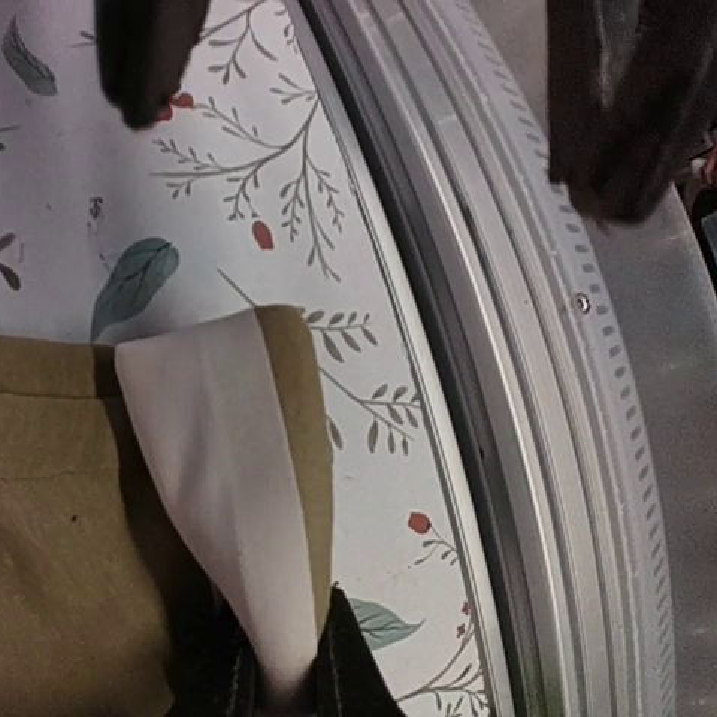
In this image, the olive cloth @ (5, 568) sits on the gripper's left.
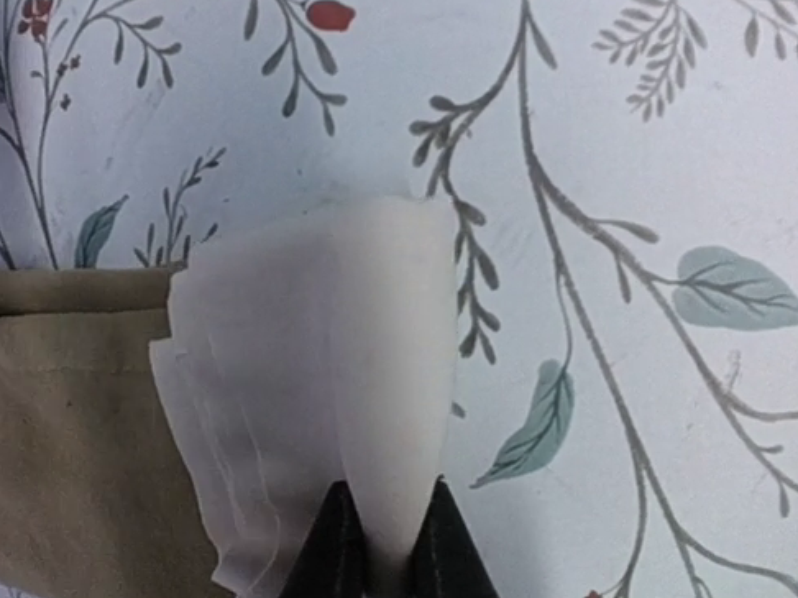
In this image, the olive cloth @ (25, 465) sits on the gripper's left.
